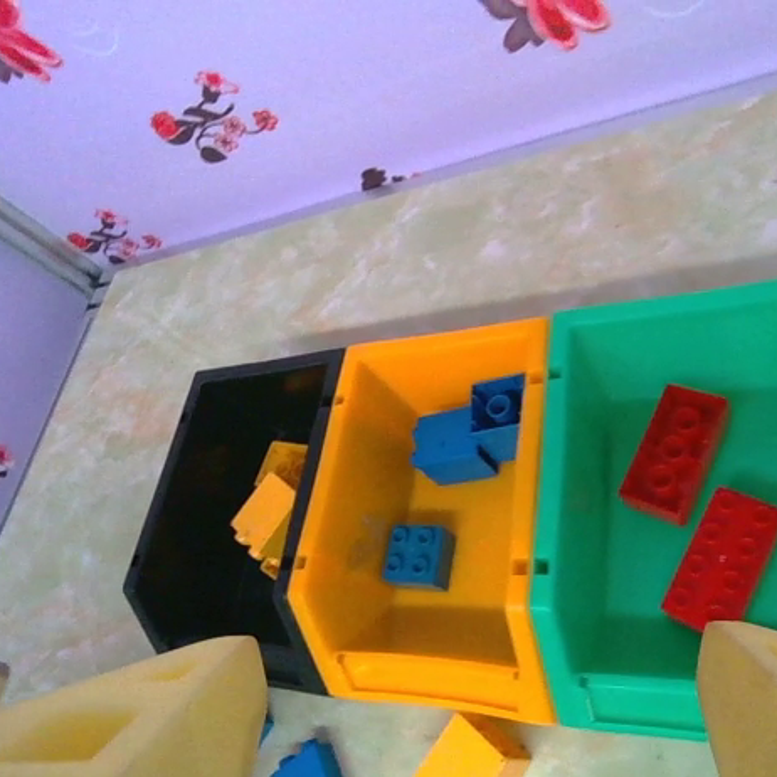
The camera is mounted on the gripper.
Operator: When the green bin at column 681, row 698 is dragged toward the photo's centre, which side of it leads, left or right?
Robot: left
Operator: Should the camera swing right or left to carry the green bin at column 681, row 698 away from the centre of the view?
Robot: left
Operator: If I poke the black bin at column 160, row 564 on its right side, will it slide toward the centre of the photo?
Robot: no
